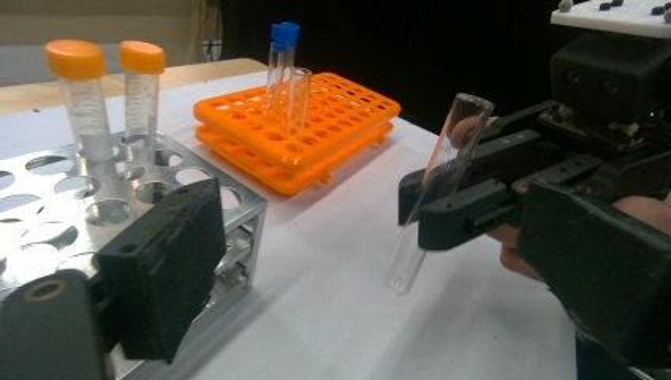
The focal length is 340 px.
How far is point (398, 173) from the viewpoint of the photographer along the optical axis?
1.339 feet

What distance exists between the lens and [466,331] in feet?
0.806

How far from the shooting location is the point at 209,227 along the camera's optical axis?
0.081 meters

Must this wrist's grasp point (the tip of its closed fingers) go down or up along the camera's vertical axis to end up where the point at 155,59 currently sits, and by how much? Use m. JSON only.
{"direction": "up", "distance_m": 0.070}

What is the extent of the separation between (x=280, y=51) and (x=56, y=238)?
222 millimetres

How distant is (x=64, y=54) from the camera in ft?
0.477

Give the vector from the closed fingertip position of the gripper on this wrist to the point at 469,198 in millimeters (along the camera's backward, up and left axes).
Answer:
(-29, -2, -45)

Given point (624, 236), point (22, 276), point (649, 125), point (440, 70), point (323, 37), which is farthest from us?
point (323, 37)

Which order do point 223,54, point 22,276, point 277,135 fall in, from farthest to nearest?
1. point 223,54
2. point 277,135
3. point 22,276

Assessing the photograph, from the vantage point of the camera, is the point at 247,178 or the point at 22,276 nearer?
the point at 22,276

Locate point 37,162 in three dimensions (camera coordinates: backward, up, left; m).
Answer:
(-0.167, 0.014, 0.146)

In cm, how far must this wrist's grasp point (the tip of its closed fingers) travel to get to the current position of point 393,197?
26.0

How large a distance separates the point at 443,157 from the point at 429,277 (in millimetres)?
169

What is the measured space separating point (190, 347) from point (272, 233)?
107mm

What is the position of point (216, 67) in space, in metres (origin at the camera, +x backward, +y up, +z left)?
(-0.590, 0.212, 0.205)

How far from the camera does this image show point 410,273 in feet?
0.540

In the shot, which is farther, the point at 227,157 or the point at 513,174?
the point at 227,157

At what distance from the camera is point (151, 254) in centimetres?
6.3

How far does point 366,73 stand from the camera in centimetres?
121.9

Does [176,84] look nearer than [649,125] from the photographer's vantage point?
No

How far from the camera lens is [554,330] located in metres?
0.267

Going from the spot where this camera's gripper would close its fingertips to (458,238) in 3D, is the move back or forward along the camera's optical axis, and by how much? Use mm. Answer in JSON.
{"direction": "forward", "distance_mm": 32}

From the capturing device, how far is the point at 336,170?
1.243 feet

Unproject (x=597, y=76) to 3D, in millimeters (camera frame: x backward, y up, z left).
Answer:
(-150, 50, -116)

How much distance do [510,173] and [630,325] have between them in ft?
0.438

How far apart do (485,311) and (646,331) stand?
22.7 cm

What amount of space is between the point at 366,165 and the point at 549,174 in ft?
0.862
